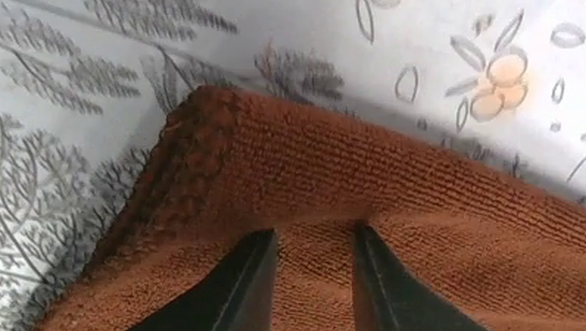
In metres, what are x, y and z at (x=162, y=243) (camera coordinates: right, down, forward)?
(-0.027, 0.016, 0.134)

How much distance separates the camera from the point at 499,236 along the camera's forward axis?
0.530ft

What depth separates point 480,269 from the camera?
0.564 ft

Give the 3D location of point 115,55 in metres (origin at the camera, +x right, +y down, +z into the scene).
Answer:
(-0.031, -0.019, 0.112)

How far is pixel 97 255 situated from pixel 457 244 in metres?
0.09

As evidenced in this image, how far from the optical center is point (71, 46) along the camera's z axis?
0.11 meters

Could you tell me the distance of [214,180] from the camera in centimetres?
12.4

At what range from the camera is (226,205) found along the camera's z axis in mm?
129

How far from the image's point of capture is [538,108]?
144mm

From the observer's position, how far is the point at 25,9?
103 millimetres

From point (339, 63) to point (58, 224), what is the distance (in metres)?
0.07

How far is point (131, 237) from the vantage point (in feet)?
0.43

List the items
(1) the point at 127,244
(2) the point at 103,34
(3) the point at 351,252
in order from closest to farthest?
(2) the point at 103,34 < (1) the point at 127,244 < (3) the point at 351,252

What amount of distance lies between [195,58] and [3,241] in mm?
59

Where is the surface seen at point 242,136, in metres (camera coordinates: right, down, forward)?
(-0.009, -0.006, 0.120)

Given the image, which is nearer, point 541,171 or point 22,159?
point 22,159

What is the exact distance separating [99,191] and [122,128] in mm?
17

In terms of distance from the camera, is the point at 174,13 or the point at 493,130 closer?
the point at 174,13

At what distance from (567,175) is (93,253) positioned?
11.9 cm

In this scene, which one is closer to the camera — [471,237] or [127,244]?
[127,244]

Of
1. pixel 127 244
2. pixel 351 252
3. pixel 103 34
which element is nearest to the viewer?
pixel 103 34

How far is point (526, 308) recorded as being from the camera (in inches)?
7.38

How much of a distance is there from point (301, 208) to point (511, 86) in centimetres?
5.4
